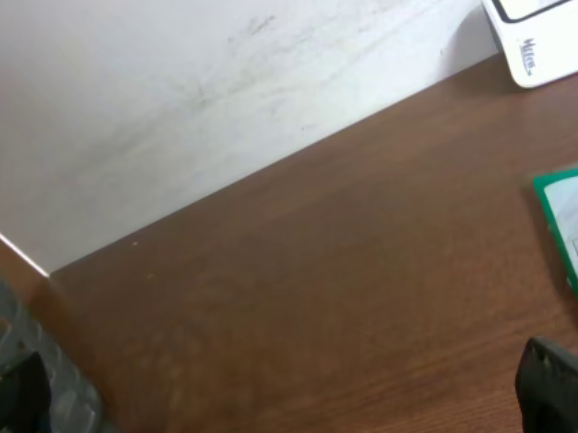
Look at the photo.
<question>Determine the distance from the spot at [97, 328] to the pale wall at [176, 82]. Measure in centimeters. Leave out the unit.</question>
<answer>32.4</answer>
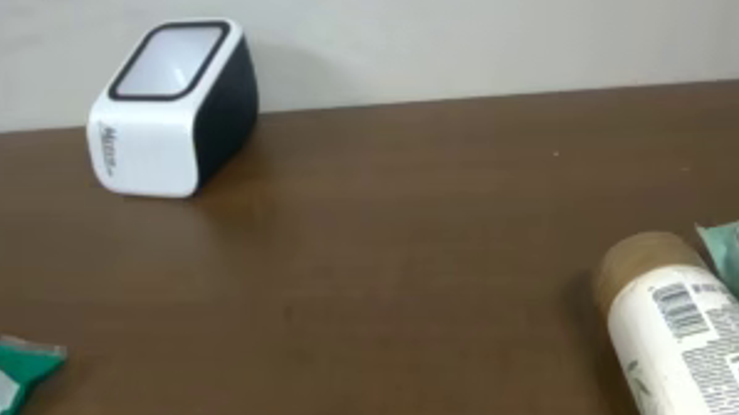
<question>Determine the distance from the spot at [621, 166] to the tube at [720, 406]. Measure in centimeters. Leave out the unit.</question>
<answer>26.6</answer>
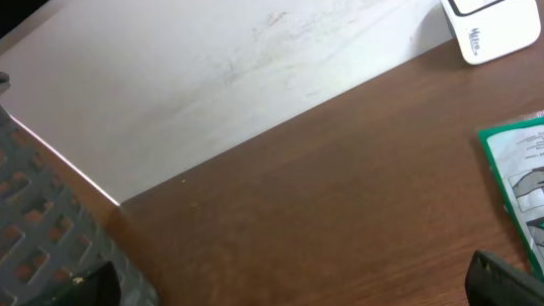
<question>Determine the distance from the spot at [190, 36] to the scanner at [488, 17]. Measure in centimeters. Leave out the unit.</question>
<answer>44.7</answer>
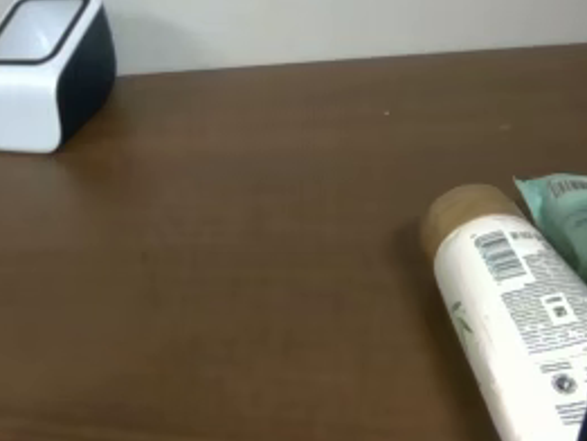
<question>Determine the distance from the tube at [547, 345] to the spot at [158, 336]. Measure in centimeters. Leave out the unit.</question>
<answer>18.1</answer>
